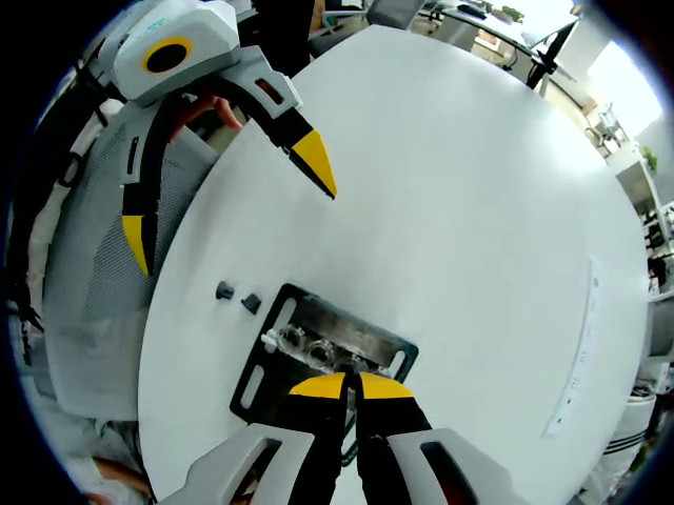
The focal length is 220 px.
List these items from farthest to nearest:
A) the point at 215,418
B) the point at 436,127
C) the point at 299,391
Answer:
the point at 436,127
the point at 215,418
the point at 299,391

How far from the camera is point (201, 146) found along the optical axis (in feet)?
0.698

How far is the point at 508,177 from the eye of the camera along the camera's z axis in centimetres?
22.3

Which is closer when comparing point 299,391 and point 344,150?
point 299,391

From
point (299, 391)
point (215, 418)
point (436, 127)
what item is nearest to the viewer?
point (299, 391)

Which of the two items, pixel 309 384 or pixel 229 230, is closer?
pixel 309 384

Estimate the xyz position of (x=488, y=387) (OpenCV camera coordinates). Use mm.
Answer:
(152, 131, 179)

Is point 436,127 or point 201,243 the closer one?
point 201,243

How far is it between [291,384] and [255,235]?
149mm

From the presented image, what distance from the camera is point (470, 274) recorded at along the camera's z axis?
0.201 metres

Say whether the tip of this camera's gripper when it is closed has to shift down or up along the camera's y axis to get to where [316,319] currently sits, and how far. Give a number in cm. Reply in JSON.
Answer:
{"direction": "up", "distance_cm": 2.4}

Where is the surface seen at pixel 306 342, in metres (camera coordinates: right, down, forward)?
(-0.028, 0.053, 0.148)

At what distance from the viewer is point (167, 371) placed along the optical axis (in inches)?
7.27

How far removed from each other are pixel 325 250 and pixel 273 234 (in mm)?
56

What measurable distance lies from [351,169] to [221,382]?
265 millimetres

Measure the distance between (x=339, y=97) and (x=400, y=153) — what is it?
129 millimetres

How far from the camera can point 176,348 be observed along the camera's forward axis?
0.624 ft

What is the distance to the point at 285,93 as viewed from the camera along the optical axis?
11.1cm

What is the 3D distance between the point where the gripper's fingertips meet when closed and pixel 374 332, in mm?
36

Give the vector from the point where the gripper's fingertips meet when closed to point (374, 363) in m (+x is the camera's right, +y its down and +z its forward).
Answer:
(0.016, 0.008, 0.023)

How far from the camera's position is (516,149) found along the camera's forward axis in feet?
0.765

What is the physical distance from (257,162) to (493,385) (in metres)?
0.368

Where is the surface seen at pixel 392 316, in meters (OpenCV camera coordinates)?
(0.041, 0.045, 0.196)

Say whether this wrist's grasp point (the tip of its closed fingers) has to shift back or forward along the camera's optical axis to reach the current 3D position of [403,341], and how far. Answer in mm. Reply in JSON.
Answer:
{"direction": "forward", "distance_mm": 62}

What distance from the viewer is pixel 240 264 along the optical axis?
0.206m

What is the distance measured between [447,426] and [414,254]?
188 mm

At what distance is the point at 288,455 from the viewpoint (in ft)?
0.142
